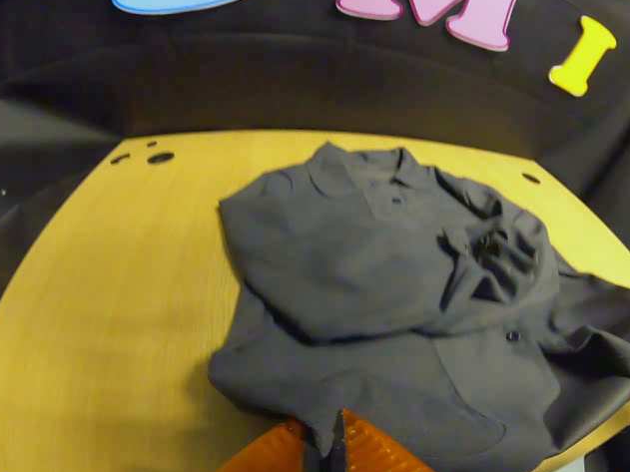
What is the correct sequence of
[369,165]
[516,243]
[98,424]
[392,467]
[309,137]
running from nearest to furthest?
[392,467] → [98,424] → [516,243] → [369,165] → [309,137]

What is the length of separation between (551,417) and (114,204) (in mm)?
629

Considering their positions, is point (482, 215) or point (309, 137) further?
point (309, 137)

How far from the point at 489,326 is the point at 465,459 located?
14.9cm

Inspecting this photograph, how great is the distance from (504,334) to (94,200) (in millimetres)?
606

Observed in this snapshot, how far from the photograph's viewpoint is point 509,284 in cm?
27.6

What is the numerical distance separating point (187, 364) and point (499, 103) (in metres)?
0.816

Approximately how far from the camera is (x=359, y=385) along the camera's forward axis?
0.220 m

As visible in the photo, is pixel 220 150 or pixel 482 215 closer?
pixel 482 215

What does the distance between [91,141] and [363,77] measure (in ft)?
2.027

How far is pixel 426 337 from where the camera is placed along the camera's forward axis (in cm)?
26.1

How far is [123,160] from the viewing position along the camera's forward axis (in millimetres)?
555

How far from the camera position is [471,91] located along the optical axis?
0.585 meters

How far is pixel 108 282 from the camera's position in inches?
11.69

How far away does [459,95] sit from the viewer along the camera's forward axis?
1.968ft

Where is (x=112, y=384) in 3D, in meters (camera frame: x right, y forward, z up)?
(-0.176, 0.204, -0.136)

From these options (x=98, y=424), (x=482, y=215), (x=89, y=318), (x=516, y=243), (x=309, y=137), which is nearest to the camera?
(x=98, y=424)

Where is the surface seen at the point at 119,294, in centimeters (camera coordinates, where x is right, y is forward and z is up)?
(-20.6, 28.6, -6.3)

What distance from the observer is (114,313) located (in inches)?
10.46

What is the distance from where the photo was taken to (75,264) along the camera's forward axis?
31.4cm

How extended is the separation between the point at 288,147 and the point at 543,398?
0.624m

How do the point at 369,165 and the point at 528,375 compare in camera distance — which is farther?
the point at 369,165

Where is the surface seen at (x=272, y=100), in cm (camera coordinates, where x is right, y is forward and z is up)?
(-9.0, 61.0, 32.4)
